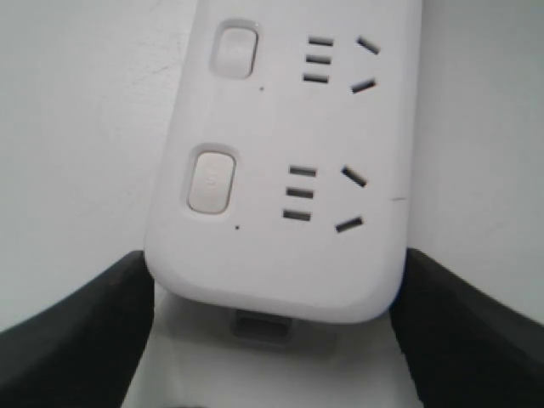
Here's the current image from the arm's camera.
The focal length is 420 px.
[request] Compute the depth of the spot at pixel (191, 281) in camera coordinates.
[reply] 0.102 metres
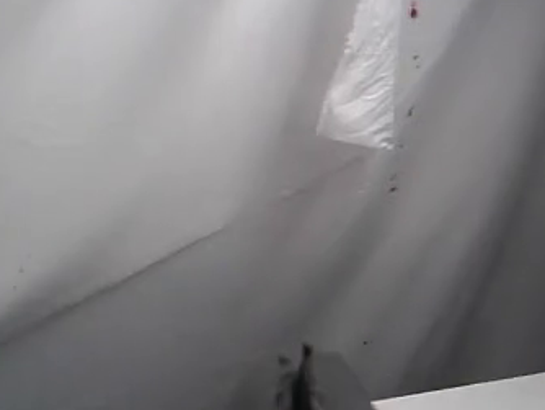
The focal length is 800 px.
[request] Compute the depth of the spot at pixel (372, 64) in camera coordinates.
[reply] 1.051 metres
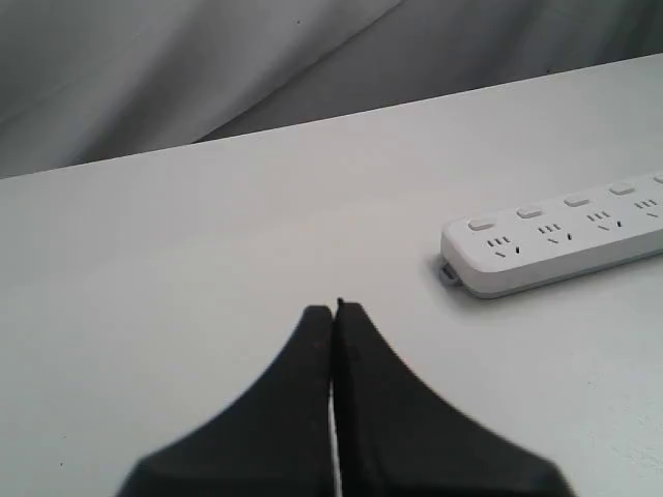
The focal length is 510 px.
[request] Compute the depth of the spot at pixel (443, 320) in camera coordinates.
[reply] 0.357 metres
